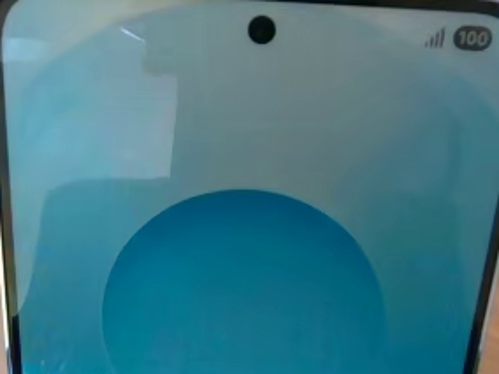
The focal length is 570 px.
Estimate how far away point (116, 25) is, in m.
0.070
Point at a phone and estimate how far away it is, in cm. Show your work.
Location: (259, 130)
Edges: (0, 255), (498, 255)
Size in the image = 498 − 0 = 498 px
Physical size ≈ 6.8 cm
Distance from the camera = focal length × physical size ÷ size in the image = 570 × 6.8 ÷ 498 = 7.8 cm
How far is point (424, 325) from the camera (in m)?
0.080
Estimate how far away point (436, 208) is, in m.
0.075
